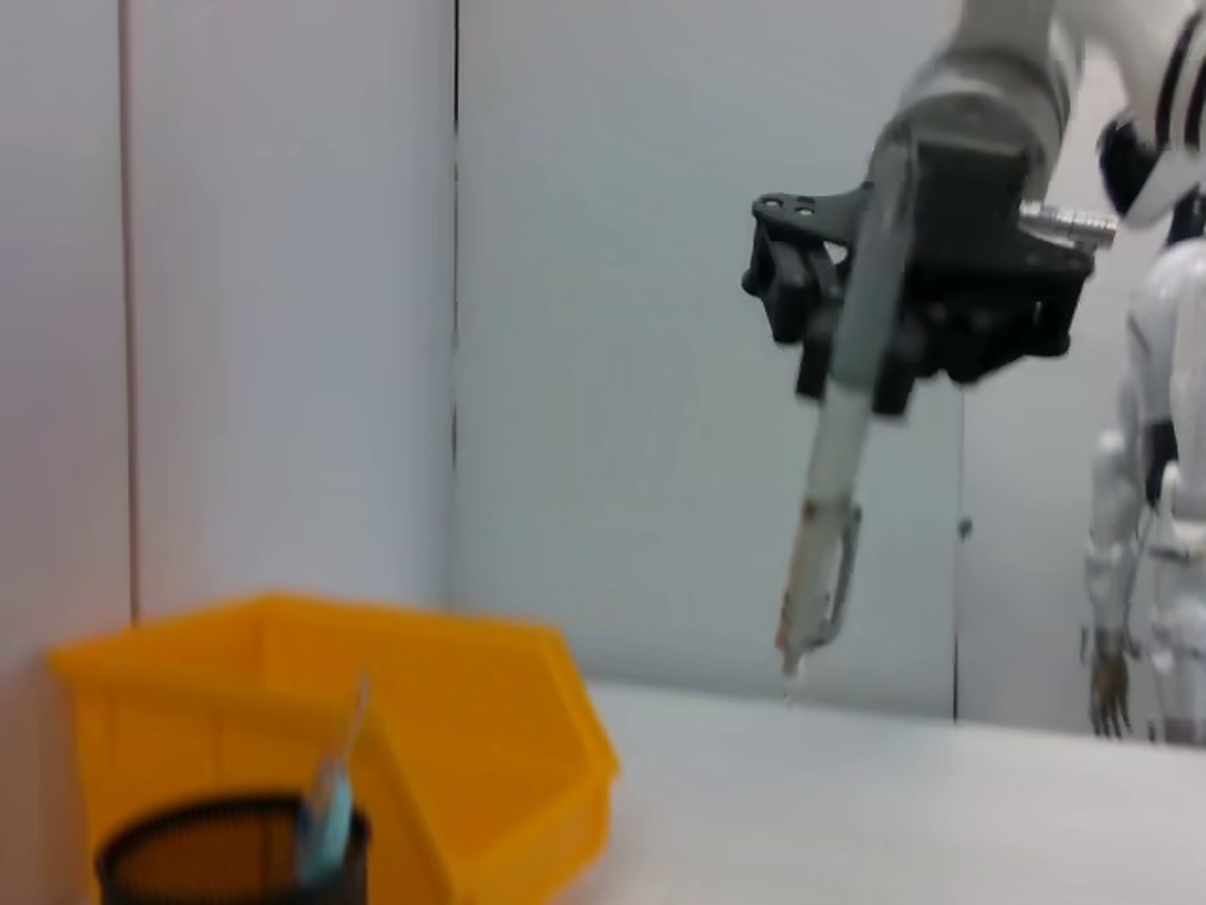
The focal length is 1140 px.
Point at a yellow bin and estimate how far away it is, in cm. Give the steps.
Position in the image: (483, 762)
Edges: (76, 718), (609, 784)
Span in the image = √((609 − 76)² + (784 − 718)²) = 537 px
True span ≈ 23.6 cm
Depth = focal length × true span / span in the image = 1140 × 23.6 / 537 = 50.1 cm
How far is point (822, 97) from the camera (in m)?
0.82
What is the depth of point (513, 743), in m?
0.55
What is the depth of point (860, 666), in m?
0.84
